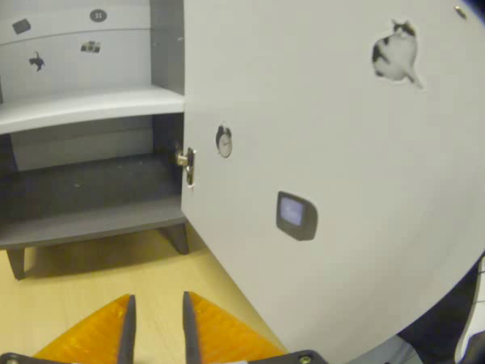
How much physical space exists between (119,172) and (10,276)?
13.21 inches

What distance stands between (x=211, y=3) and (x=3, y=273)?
59.7 cm

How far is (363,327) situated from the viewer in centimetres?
15.3

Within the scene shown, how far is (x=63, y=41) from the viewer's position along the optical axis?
390 millimetres

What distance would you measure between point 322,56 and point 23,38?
0.57 metres

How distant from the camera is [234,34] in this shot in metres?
0.22

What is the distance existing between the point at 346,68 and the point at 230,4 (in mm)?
151

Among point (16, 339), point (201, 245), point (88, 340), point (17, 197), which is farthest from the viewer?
point (201, 245)

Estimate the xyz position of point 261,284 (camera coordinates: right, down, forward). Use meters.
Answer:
(0.025, 0.119, 0.256)

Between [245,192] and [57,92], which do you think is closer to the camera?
[245,192]

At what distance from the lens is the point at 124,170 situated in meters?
0.52

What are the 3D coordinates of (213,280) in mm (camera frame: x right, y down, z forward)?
(-44, 200, 439)

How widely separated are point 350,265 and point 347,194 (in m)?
0.06

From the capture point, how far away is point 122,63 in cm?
49.0

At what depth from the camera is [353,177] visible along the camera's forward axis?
161mm

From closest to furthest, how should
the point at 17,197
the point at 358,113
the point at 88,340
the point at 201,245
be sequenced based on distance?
the point at 88,340 < the point at 358,113 < the point at 17,197 < the point at 201,245

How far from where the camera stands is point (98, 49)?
1.455ft

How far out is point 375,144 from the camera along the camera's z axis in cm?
14.4

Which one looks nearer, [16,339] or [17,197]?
[16,339]

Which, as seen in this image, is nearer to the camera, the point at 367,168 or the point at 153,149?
the point at 367,168

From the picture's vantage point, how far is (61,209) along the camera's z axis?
1.189 ft

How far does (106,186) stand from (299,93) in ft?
1.34

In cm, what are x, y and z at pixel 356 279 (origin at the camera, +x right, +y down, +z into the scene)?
(8.5, 7.3, 16.3)
